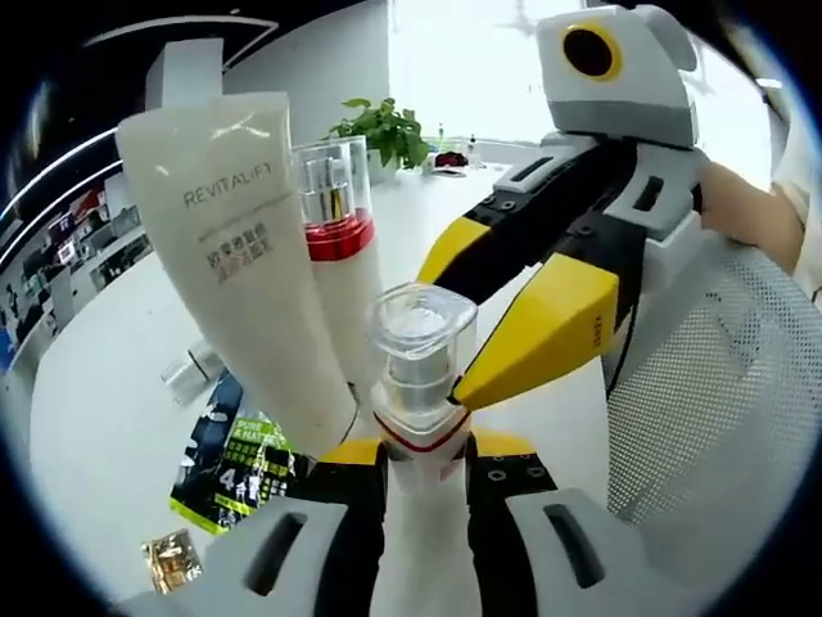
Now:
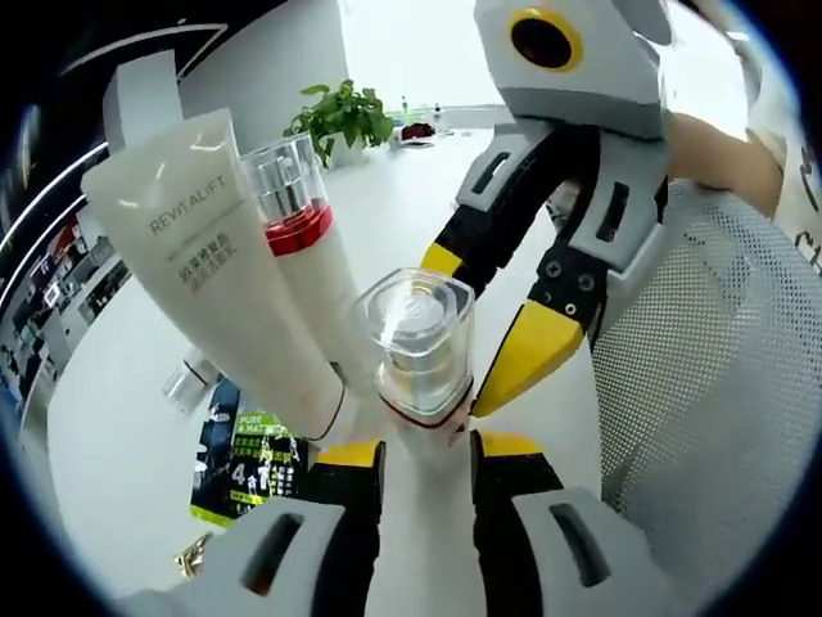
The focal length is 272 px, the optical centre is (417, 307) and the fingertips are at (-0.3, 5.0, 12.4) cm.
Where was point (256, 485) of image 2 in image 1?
[245, 493]
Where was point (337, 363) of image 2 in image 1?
[353, 383]
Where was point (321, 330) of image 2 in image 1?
[345, 350]
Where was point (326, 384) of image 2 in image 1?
[342, 405]
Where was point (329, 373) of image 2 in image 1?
[346, 394]
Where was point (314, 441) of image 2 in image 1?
[314, 460]
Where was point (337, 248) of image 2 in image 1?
[373, 267]
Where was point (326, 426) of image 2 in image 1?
[336, 445]
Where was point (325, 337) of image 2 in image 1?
[347, 357]
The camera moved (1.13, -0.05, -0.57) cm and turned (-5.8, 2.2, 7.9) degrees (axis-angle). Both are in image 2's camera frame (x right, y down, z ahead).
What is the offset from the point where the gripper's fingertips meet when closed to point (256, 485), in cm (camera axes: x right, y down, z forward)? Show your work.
In image 1: (245, 493)
Lens distortion: too large to triangulate
Estimated depth ≈ 13.0 cm
Right of the camera ≈ -10.9 cm
Down from the camera ≈ 12.0 cm
From the fingertips = (right, down, depth) − fingertips = (-10.9, 12.0, 13.0) − (-0.3, 5.0, 12.4) = (-10.6, 7.0, 0.6) cm
Between the fingers? no
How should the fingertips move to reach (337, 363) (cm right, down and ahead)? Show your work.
In image 1: (353, 383)
Lens distortion: too large to triangulate
Estimated depth ≈ 15.4 cm
Right of the camera ≈ -4.7 cm
Down from the camera ≈ 3.3 cm
From the fingertips = (right, down, depth) − fingertips = (-4.7, 3.3, 15.4) − (-0.3, 5.0, 12.4) = (-4.4, -1.7, 3.0) cm
Between the fingers? no
